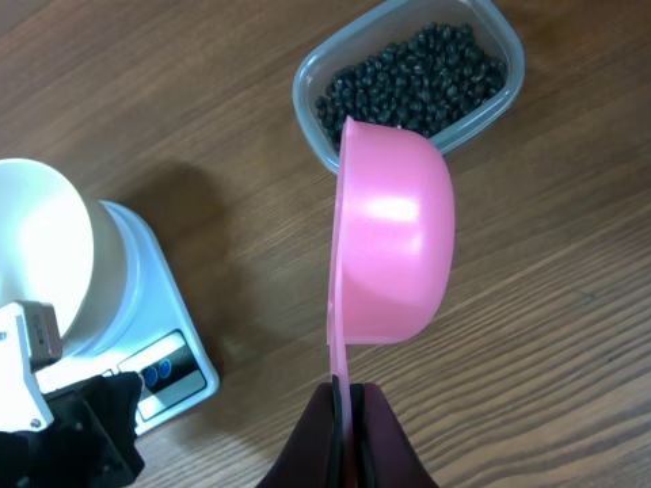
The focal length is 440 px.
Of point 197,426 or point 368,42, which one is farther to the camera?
point 197,426

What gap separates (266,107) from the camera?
419mm

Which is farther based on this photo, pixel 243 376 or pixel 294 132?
pixel 294 132

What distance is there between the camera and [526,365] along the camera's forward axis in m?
0.33

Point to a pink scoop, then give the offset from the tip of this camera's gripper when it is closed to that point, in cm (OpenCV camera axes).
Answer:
(387, 232), offset (0.8, -3.7, -0.4)

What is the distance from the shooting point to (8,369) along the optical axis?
0.26 m

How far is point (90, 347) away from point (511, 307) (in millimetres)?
345

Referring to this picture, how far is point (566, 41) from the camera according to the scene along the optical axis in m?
0.36

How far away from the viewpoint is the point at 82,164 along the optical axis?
462mm

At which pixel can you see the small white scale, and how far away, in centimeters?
(163, 365), 37.9 centimeters

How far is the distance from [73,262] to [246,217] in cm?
15.4

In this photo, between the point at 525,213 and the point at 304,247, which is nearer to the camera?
the point at 525,213

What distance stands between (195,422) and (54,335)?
148 mm

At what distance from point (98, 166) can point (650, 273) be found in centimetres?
50.4

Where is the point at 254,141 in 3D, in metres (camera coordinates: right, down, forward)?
(-0.066, -0.096, 0.416)

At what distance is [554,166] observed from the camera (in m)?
0.34

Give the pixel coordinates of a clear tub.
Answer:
(505, 49)

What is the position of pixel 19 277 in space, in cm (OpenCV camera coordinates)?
(-27.2, 3.0, 40.4)

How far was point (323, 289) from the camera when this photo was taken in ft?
1.23

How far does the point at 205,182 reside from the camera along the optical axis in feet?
1.38
